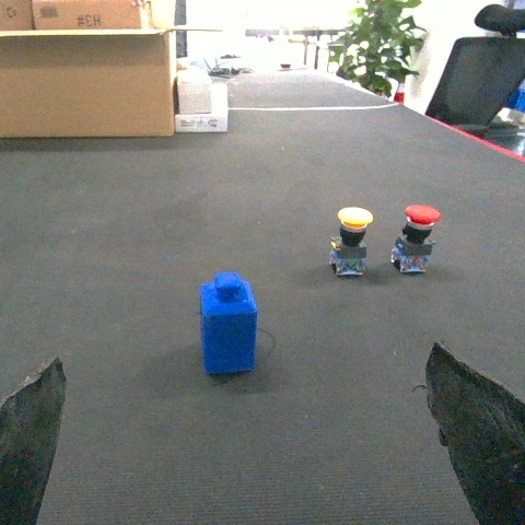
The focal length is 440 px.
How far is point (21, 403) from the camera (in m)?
0.082
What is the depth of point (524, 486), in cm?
7.4
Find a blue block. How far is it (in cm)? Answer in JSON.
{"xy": [230, 311], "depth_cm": 37.0}
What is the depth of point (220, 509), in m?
0.301
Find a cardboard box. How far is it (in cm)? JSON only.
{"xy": [1, 21], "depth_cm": 103.1}
